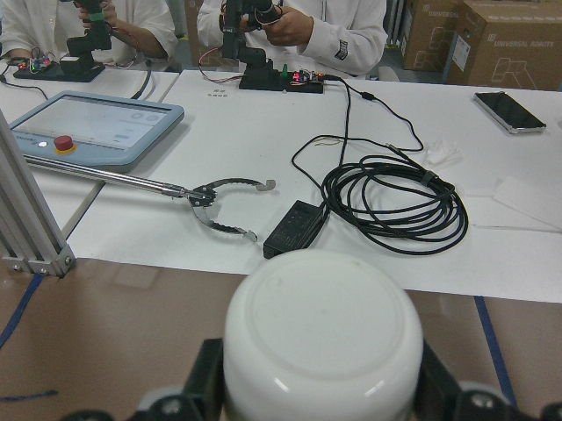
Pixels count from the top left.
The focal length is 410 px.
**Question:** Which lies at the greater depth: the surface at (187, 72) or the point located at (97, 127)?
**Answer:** the surface at (187, 72)

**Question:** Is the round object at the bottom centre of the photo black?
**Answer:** No, it's white.

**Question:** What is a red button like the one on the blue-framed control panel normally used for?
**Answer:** It is normally used to stop a machine quickly in an emergency.

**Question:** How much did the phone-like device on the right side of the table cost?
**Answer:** The photo can't show that.

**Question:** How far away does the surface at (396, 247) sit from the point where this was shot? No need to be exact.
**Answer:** roughly 595 mm

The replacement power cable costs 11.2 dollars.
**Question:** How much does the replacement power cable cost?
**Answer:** The replacement power cable costs 11.2 dollars.

